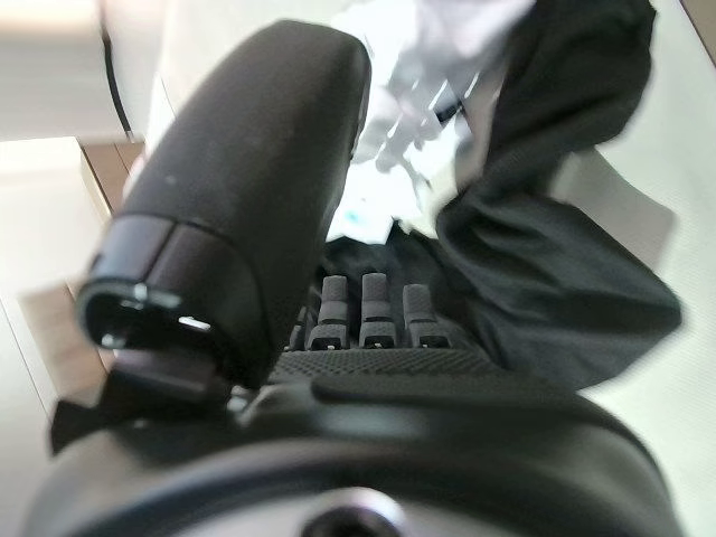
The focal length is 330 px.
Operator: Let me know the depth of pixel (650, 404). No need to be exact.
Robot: About 0.30 m
